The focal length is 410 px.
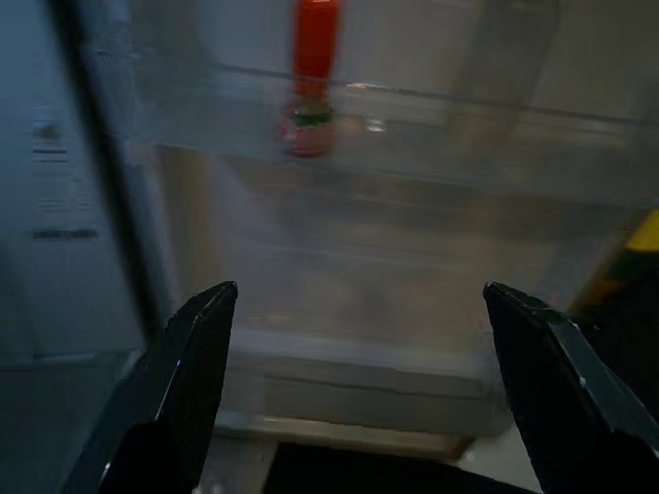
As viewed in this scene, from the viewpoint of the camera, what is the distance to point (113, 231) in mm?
432

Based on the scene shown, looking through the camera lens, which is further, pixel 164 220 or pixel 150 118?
pixel 164 220

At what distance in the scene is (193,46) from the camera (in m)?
0.309

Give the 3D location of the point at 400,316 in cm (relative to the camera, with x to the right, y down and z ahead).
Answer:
(8.5, 8.1, 49.0)

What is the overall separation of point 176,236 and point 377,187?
21.2 centimetres

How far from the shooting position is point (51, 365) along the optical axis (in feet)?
1.787

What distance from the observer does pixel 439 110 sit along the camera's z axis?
1.014 ft

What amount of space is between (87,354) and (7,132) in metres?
0.322

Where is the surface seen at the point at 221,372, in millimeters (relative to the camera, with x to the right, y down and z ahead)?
(-26, 29, 97)

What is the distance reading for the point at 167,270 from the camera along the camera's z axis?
43.3 centimetres

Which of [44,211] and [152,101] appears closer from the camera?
[152,101]

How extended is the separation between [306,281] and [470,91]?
0.843 ft

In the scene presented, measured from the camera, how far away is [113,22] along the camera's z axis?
277 millimetres

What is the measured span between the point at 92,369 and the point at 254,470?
0.354 meters

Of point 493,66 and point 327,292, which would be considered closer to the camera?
point 493,66

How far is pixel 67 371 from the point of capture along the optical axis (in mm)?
547

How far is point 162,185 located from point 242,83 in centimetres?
11.9

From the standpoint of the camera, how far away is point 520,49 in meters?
0.290

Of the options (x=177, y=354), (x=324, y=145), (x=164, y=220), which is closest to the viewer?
(x=177, y=354)

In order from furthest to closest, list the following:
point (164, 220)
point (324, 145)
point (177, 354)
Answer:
point (164, 220), point (324, 145), point (177, 354)

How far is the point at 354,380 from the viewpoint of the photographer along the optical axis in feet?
1.683

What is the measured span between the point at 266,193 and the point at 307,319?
17.4 centimetres

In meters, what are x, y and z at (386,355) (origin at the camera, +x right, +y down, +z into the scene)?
(0.072, 0.135, 0.514)
